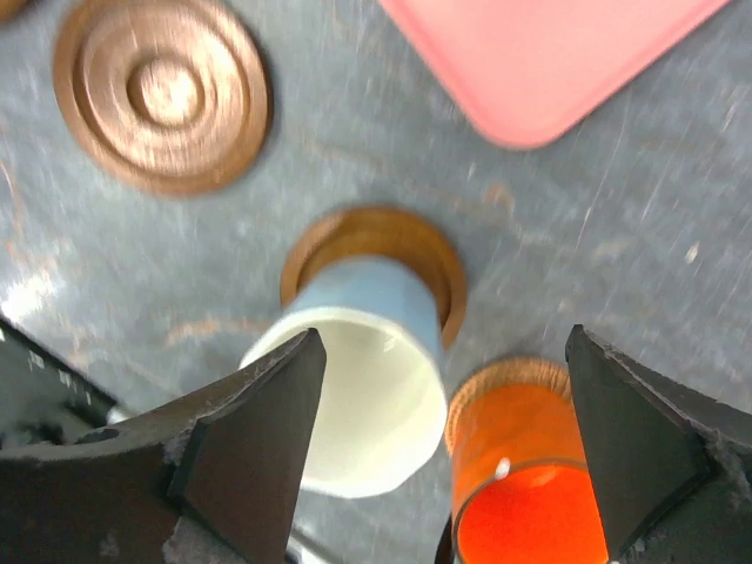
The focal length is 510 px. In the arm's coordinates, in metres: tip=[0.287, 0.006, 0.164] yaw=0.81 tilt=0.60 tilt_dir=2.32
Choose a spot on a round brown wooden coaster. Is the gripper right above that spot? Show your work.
Round brown wooden coaster: pixel (158, 69)
Where the gripper would land: (437, 239)
Offset right in the image ≈ -0.146 m
Offset up in the image ≈ 0.091 m
Image right, in the arm's axes = (cos(yaw), sin(yaw)) = (cos(0.81), sin(0.81)) = (0.689, 0.724)
Image up, in the arm's axes = (-sin(yaw), cos(yaw)) = (-0.724, 0.689)
Move = offset right × image right + offset up × image up = -0.146 × (0.689, 0.724) + 0.091 × (-0.724, 0.689) = (-0.166, -0.043) m
Target = tip + move = (0.287, 0.006) + (-0.166, -0.043) = (0.121, -0.037) m
Length of the move = √((-0.166)² + (-0.043)²) = 0.171 m
Lined up (within 0.02 m)? 0.171 ≥ 0.02, so no
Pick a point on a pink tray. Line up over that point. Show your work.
Pink tray: pixel (531, 59)
Where the gripper would land: (437, 239)
Offset right in the image ≈ 0.050 m
Offset up in the image ≈ 0.096 m
Image right, in the arm's axes = (cos(yaw), sin(yaw)) = (cos(0.81), sin(0.81)) = (0.689, 0.724)
Image up, in the arm's axes = (-sin(yaw), cos(yaw)) = (-0.724, 0.689)
Move = offset right × image right + offset up × image up = 0.050 × (0.689, 0.724) + 0.096 × (-0.724, 0.689) = (-0.035, 0.102) m
Target = tip + move = (0.287, 0.006) + (-0.035, 0.102) = (0.252, 0.108) m
Length of the move = √((-0.035)² + 0.102²) = 0.108 m
Lined up before the move (within 0.02 m)? 0.108 ≥ 0.02, so no
